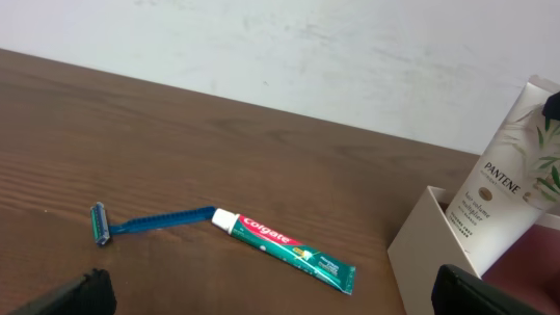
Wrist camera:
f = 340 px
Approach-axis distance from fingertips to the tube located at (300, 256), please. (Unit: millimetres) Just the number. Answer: 174
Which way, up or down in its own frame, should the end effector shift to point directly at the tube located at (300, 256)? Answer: down
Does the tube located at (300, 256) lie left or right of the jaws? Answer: right
